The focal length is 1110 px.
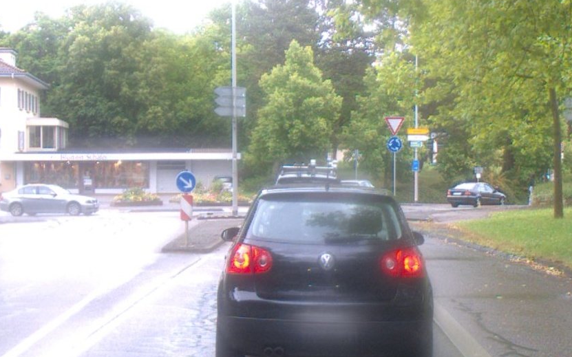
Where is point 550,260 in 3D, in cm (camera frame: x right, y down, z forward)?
(496, 146, 2078)

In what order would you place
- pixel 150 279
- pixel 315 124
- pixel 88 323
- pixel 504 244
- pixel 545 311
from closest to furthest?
1. pixel 88 323
2. pixel 545 311
3. pixel 150 279
4. pixel 504 244
5. pixel 315 124

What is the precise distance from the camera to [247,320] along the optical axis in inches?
323

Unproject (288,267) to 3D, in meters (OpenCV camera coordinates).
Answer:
(0.02, 0.63, 8.24)

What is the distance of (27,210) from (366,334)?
43.8 metres

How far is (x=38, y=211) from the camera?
50208mm

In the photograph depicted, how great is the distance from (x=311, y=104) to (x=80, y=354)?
69.2m

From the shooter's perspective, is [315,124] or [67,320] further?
[315,124]

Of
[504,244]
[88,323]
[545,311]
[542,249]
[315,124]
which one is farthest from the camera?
[315,124]

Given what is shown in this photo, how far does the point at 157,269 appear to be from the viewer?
18.6 meters

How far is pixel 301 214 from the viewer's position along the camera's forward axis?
30.1 feet

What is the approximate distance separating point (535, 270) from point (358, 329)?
1238cm

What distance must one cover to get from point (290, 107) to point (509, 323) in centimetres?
6648

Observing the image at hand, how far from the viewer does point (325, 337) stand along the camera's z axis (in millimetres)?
8077

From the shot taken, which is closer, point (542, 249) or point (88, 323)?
point (88, 323)

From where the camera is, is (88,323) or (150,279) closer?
(88,323)

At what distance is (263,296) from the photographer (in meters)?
8.20

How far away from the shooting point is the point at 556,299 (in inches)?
593

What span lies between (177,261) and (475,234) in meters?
11.6

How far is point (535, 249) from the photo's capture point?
2270 centimetres

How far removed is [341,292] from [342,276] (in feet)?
0.39

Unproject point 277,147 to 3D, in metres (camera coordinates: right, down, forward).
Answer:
(-0.64, -2.12, 79.04)

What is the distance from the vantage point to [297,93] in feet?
260
